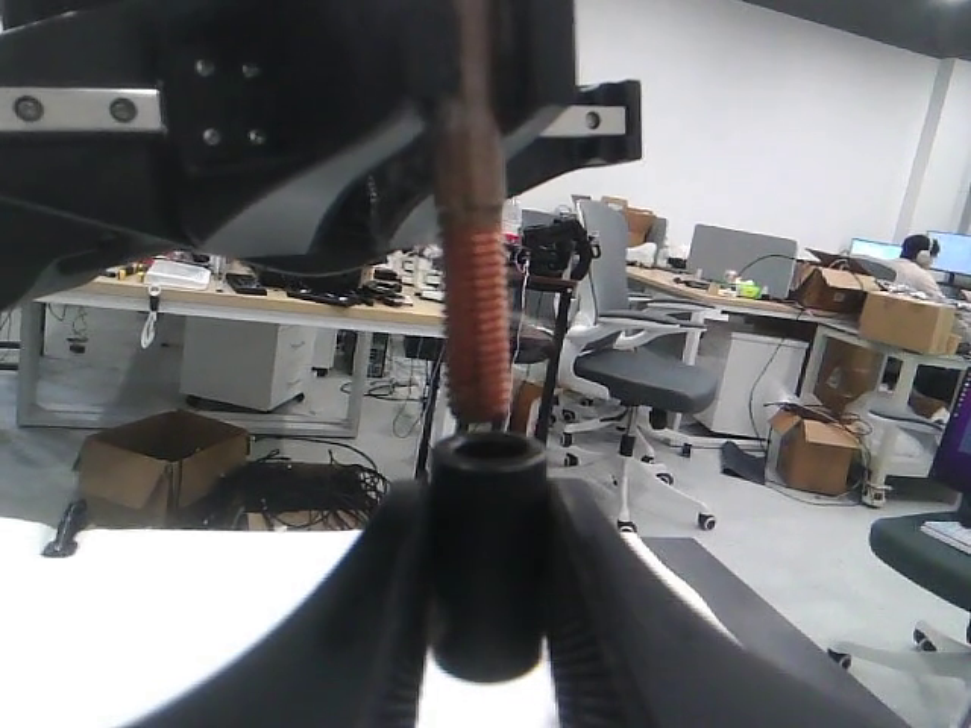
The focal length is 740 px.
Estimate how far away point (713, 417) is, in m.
3.646
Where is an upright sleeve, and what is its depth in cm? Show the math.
Pixel: (489, 554)
Edges: (490, 433), (490, 681)
Size in the image = 681 - 433 = 248 px
Physical size ≈ 3.5 cm
Distance from the camera = focal length × physical size / size in the image = 740 × 3.5 / 248 = 10.4 cm
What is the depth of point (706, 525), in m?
2.641
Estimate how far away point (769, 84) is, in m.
4.898
